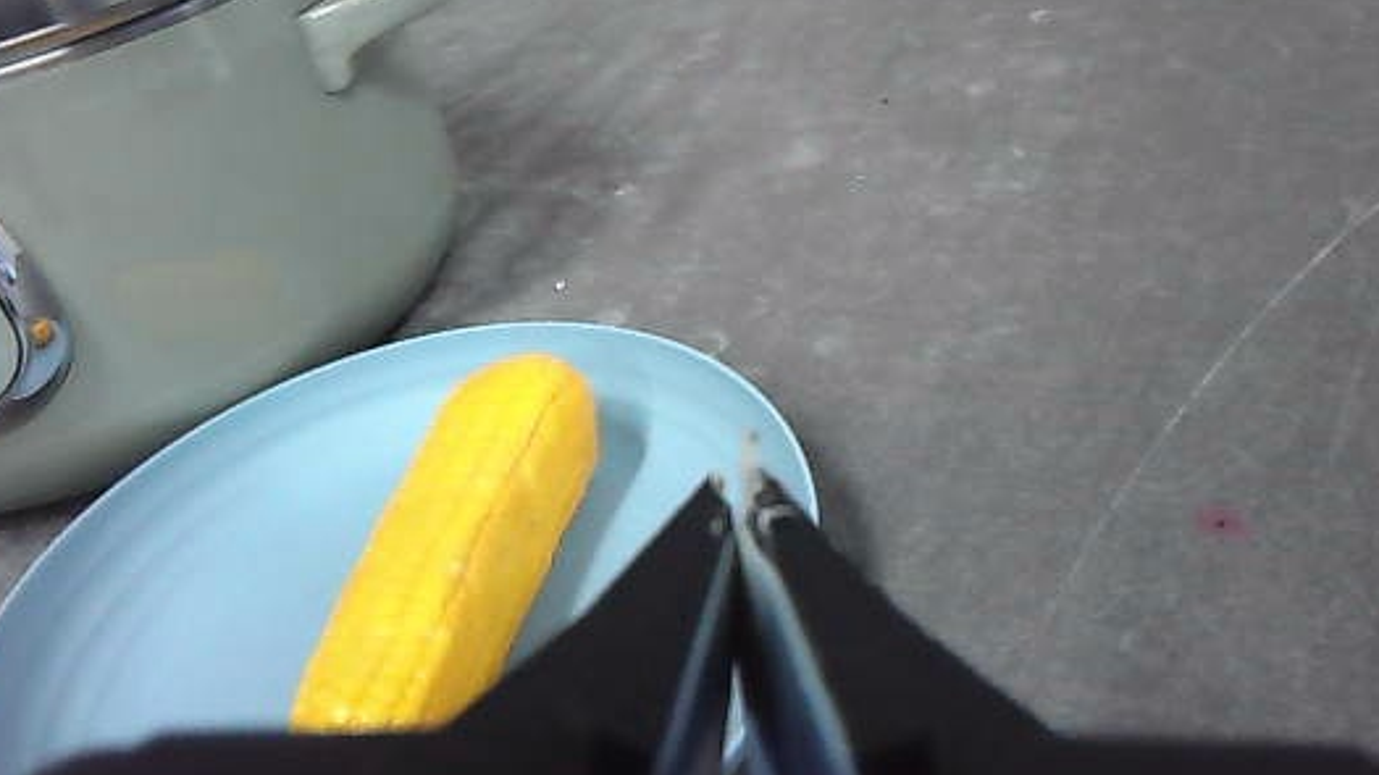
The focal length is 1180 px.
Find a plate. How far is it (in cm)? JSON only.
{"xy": [119, 634], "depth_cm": 30.1}
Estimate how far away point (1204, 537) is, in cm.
28.3
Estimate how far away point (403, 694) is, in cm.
23.7
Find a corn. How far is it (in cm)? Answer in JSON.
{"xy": [460, 539], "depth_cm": 26.6}
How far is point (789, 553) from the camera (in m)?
0.108
